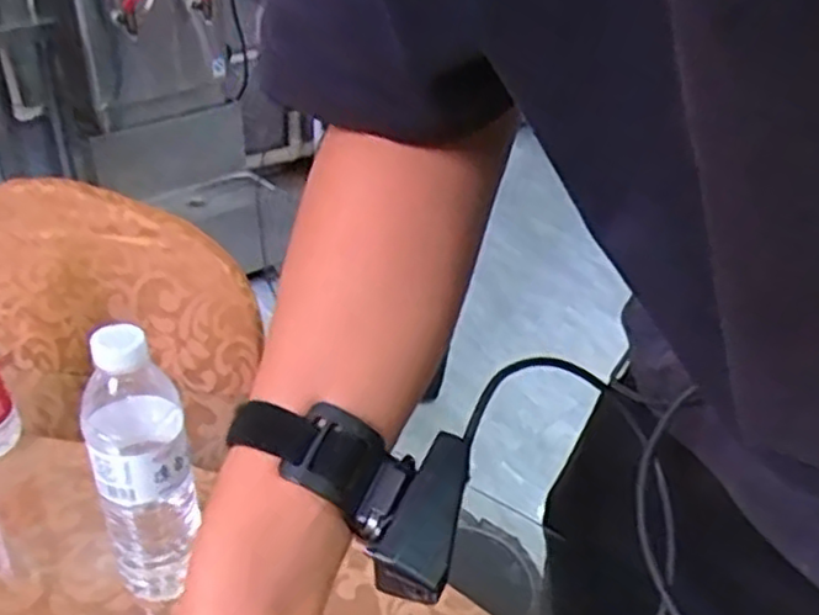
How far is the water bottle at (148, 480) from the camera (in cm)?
55.8
